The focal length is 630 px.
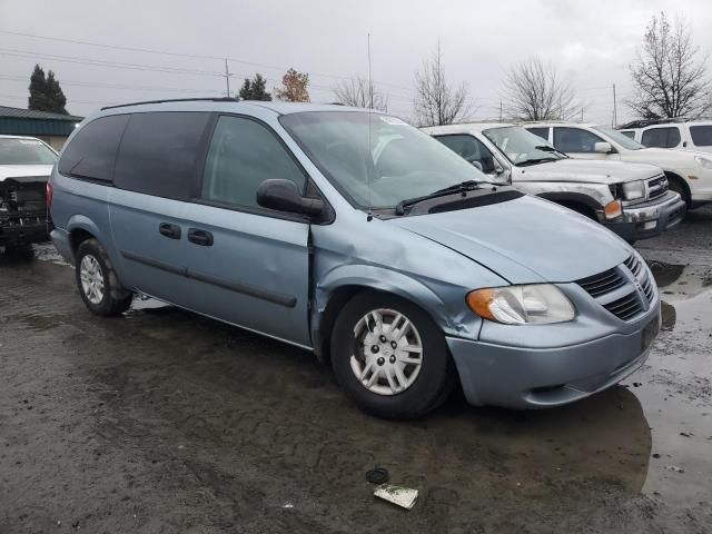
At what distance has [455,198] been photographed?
384 centimetres

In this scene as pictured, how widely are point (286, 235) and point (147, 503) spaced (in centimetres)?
161

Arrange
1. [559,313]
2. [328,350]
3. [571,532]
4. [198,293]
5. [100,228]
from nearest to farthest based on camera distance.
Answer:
[571,532] → [559,313] → [328,350] → [198,293] → [100,228]

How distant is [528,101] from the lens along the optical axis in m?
41.6

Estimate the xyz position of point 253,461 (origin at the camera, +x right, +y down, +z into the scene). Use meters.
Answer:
(-0.50, 0.95, 3.08)

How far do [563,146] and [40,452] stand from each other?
8891 millimetres

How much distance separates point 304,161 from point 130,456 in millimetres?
1870

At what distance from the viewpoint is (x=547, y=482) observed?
283cm

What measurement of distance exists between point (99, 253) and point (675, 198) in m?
6.58

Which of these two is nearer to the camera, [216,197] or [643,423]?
[643,423]

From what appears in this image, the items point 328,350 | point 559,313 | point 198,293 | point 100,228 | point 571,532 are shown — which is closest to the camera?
point 571,532

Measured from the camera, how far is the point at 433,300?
307 centimetres

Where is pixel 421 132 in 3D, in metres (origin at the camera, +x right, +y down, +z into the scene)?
(0.50, -1.02, 4.80)

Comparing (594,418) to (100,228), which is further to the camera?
(100,228)

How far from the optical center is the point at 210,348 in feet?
15.5

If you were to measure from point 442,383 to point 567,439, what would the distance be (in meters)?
0.71

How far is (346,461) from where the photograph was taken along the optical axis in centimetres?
306

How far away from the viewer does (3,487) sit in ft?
9.53

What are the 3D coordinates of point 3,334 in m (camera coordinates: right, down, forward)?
(-2.97, 0.57, 5.32)

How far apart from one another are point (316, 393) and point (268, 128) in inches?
66.3

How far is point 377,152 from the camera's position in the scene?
412cm

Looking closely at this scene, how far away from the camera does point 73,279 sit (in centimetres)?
757
